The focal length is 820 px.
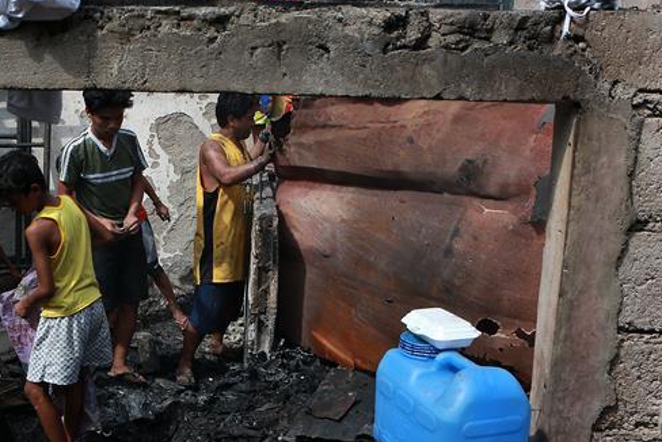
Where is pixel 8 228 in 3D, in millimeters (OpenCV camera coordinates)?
(-3034, 67, 7478)

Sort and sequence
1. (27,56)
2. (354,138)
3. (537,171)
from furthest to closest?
(354,138) > (537,171) > (27,56)

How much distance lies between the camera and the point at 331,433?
186 inches

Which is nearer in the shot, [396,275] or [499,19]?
[499,19]

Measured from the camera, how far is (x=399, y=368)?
368cm

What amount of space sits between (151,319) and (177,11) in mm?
4310

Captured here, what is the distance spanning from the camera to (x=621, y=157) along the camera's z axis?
3195 mm

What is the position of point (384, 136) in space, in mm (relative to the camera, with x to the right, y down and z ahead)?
(331, -535, 5265)

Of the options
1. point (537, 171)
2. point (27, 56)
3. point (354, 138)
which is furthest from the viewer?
point (354, 138)

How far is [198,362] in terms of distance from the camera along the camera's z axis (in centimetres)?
602

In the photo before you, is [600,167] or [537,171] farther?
[537,171]

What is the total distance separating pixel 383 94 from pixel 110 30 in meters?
1.07

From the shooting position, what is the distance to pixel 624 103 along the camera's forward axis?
3178 mm

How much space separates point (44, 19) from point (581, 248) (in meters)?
2.22

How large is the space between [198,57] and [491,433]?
187 cm

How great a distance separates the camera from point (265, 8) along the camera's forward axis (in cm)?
314

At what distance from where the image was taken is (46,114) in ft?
15.7

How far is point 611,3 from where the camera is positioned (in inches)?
128

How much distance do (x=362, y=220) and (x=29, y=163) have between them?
7.17ft

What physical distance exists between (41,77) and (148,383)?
2969mm

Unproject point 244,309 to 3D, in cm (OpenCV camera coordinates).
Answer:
(-64, 66, 605)

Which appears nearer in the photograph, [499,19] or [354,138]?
[499,19]

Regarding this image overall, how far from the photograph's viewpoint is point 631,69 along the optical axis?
3.17 metres
